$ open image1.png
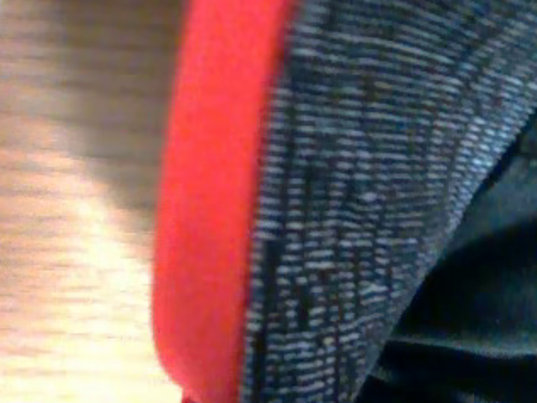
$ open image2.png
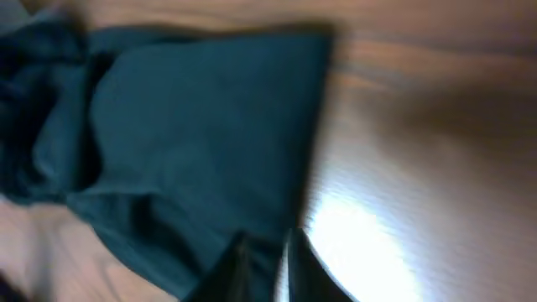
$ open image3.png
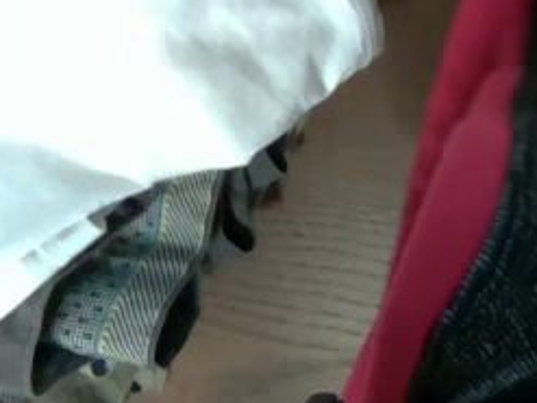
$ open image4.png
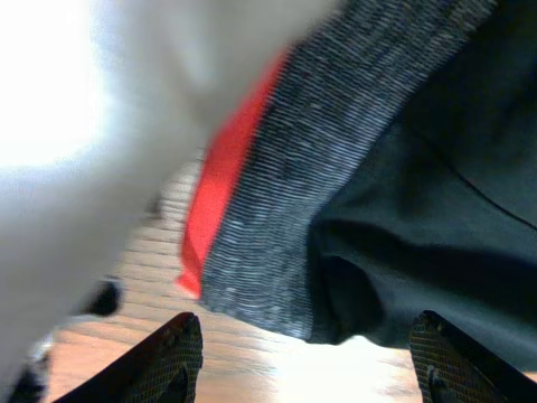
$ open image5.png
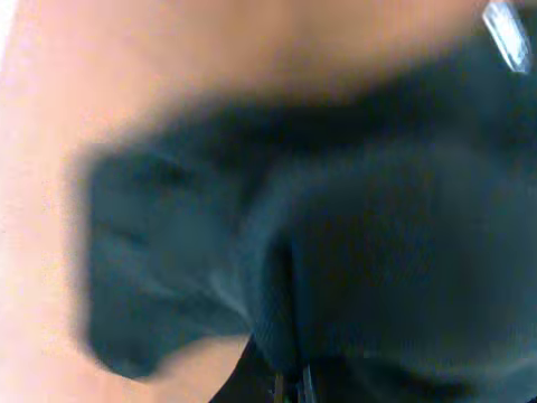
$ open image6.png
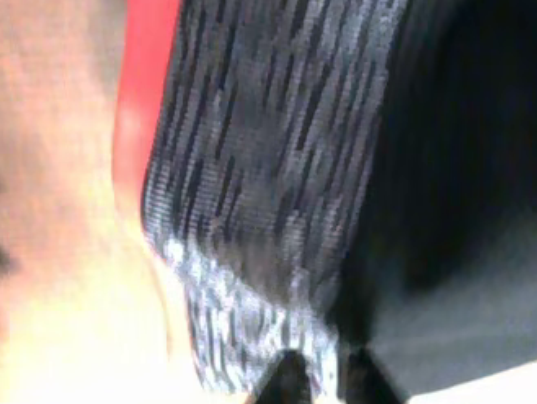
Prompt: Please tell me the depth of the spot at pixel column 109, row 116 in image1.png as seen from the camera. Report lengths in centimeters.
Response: approx. 8.2 cm

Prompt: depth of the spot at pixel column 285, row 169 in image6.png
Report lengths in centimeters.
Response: approx. 11.3 cm

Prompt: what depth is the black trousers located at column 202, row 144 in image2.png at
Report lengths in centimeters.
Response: approx. 20.0 cm

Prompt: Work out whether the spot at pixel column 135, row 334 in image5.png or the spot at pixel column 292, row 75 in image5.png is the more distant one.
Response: the spot at pixel column 135, row 334 in image5.png

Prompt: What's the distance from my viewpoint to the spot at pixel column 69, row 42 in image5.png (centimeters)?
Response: approx. 35.4 cm

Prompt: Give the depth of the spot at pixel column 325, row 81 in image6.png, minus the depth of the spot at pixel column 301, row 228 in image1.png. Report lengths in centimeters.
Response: 2.9 cm

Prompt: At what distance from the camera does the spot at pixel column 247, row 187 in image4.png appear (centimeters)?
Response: approx. 11.8 cm

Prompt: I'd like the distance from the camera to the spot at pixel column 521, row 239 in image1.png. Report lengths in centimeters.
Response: approx. 8.6 cm

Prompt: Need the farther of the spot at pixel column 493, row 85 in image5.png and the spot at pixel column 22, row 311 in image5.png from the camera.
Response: the spot at pixel column 22, row 311 in image5.png

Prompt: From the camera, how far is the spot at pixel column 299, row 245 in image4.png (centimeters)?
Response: approx. 12.7 cm

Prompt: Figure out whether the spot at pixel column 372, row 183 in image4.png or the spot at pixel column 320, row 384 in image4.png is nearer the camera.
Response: the spot at pixel column 372, row 183 in image4.png

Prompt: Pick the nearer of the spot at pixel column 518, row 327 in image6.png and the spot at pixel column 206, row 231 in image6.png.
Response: the spot at pixel column 206, row 231 in image6.png

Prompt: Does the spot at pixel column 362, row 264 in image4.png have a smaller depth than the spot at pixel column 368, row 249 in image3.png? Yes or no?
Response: yes

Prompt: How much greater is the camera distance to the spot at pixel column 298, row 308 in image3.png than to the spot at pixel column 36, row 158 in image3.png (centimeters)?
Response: approx. 8.0 cm

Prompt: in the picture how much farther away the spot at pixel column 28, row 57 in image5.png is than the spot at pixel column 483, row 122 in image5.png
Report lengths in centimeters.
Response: approx. 17.6 cm

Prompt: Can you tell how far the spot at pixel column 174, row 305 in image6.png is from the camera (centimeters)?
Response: approx. 15.7 cm

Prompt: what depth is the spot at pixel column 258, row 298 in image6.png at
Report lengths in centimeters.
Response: approx. 13.3 cm

